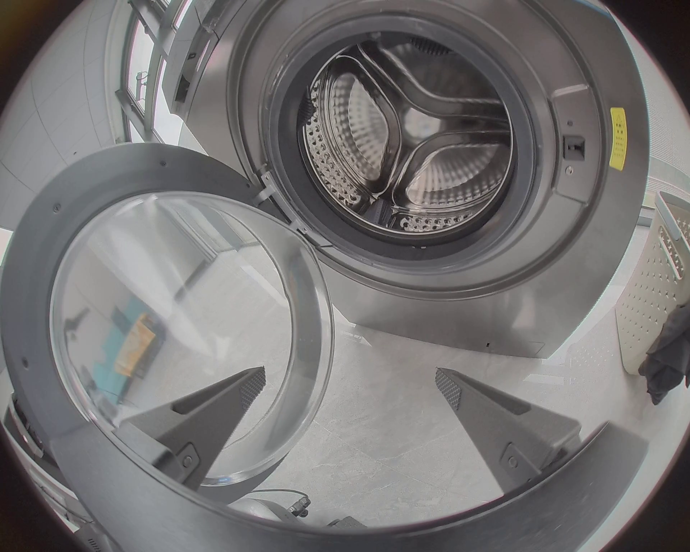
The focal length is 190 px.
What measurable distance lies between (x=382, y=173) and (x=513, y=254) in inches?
15.67

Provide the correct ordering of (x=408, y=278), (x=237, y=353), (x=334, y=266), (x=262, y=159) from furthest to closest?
(x=237, y=353), (x=334, y=266), (x=408, y=278), (x=262, y=159)

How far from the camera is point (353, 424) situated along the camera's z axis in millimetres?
418

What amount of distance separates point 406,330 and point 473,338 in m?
0.170

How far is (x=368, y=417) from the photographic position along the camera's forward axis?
415 millimetres

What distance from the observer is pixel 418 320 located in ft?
1.279

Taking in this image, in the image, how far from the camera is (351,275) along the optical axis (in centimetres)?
37.9

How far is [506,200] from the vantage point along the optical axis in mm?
150

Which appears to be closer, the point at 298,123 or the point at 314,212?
the point at 298,123

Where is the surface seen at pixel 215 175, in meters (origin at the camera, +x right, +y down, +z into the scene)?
(-0.187, -0.145, 0.214)

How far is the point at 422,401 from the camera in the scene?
0.384 meters

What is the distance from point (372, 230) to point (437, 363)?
37.8 cm

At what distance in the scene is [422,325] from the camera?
0.402 meters

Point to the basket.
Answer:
(658, 288)

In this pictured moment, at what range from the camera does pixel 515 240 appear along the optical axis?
159 millimetres

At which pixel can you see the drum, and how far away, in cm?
[410, 143], 36.0 cm

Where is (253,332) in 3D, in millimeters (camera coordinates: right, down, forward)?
(-495, 303, 916)

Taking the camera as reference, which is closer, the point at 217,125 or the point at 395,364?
the point at 217,125

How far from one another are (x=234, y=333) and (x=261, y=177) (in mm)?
1043
